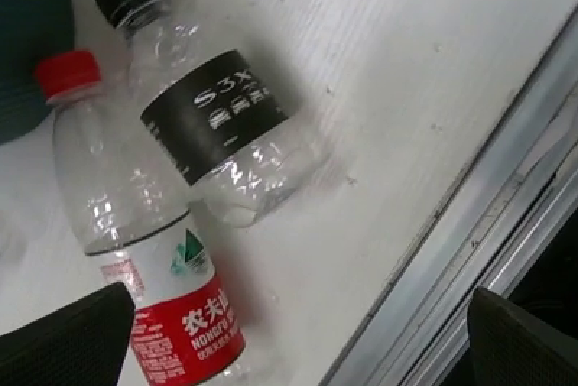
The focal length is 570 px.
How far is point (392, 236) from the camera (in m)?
0.331
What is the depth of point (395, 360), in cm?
36.6
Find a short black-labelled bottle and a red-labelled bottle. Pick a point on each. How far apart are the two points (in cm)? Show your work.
Short black-labelled bottle: pixel (216, 119), depth ≈ 26.4 cm
Red-labelled bottle: pixel (120, 185), depth ≈ 30.7 cm
Offset in the image plane ≈ 6.6 cm
Depth offset = 30.7 - 26.4 = 4.3 cm
Total distance = √(offset in the image plane² + depth offset²) = √(6.6² + 4.3²) = 7.9 cm
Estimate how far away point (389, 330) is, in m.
0.358
